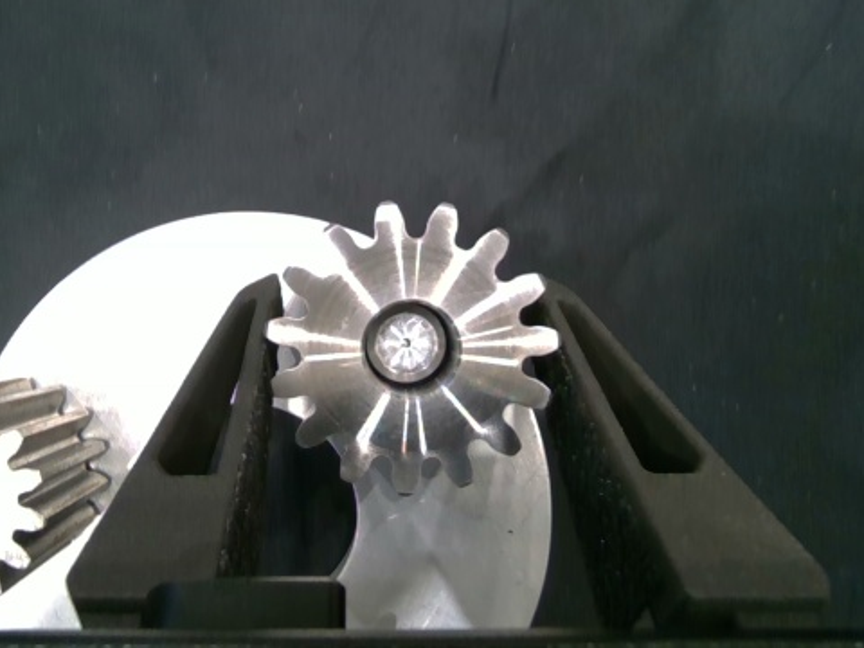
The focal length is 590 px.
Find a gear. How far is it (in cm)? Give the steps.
Pixel: (413, 341)
Endpoints: (396, 208), (427, 458)
Size in pixels = √((427 - 396)² + (458 - 208)²) = 252 px
True size ≈ 4.2 cm
Depth = focal length × true size / size in pixels = 590 × 4.2 / 252 = 9.8 cm
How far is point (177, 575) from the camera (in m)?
0.065
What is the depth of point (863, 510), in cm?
13.2
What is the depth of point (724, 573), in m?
0.064
